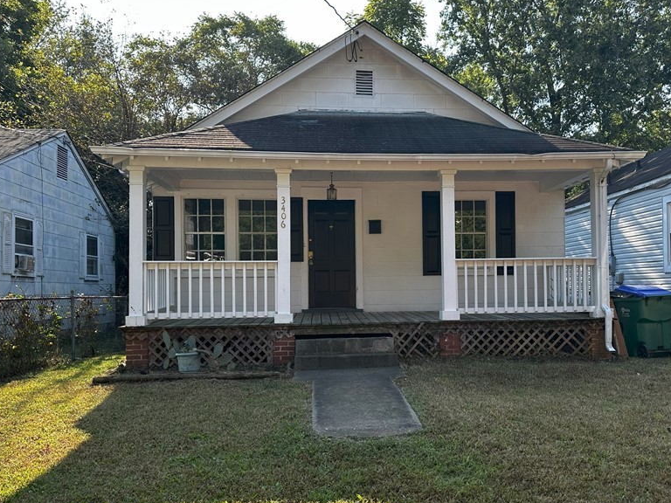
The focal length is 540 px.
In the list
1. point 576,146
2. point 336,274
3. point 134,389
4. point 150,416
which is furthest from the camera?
point 336,274

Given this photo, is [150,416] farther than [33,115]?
No

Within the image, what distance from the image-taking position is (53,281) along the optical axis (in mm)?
13502

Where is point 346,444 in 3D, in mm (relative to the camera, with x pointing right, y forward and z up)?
(92, 4306, -1572)

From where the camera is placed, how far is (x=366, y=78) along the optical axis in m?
10.5

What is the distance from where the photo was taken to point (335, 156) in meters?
7.72

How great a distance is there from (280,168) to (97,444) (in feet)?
14.8

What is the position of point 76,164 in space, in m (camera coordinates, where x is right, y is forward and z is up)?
(-6.93, 15.16, 2.32)

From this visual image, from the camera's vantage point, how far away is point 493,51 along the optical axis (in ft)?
80.0

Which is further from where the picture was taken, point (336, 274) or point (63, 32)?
point (63, 32)

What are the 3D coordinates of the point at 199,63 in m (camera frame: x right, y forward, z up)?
(-5.47, 22.71, 7.64)

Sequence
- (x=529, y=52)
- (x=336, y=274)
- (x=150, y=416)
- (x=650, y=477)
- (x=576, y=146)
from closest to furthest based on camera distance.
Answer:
(x=650, y=477) → (x=150, y=416) → (x=576, y=146) → (x=336, y=274) → (x=529, y=52)

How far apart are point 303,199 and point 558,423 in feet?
21.1

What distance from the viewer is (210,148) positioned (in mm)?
7801

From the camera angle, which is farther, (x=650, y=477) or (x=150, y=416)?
(x=150, y=416)

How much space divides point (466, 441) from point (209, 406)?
2.85 meters

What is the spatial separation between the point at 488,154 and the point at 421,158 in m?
1.03

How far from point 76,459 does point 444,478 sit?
2.86 m

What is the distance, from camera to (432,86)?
412 inches

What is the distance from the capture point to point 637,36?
68.4ft

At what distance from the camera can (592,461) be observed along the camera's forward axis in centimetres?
368

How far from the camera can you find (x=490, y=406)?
204 inches

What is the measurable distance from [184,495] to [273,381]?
3.39 meters
